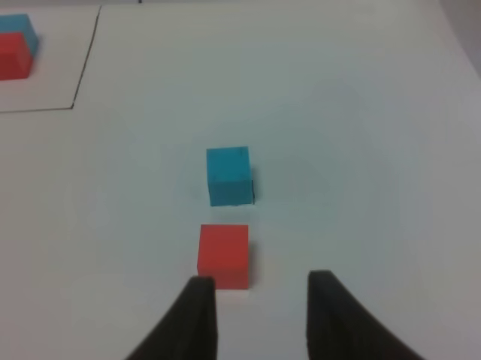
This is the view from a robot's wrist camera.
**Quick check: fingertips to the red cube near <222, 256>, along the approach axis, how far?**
Approximately 217 millimetres

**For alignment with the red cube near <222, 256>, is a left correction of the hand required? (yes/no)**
Yes

